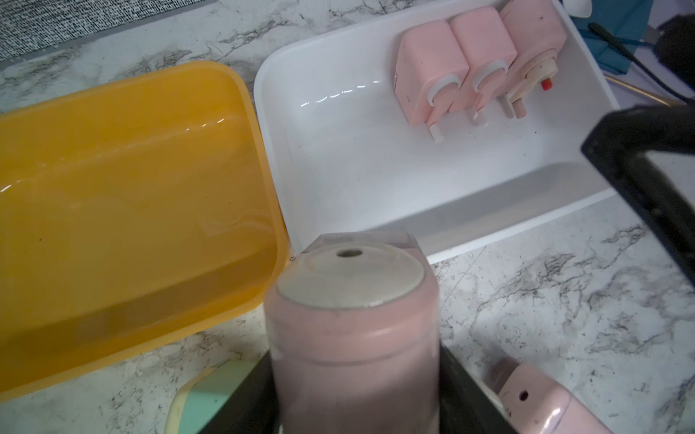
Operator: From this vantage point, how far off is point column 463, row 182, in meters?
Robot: Maybe 0.298 m.
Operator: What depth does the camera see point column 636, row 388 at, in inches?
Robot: I'd estimate 10.4 in.
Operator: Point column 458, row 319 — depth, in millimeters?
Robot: About 273 mm from the camera.
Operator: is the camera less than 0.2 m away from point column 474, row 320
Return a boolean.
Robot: False
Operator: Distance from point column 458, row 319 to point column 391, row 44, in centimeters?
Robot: Around 30.8 cm.
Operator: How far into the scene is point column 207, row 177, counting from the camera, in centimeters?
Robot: About 29.7 cm from the camera.
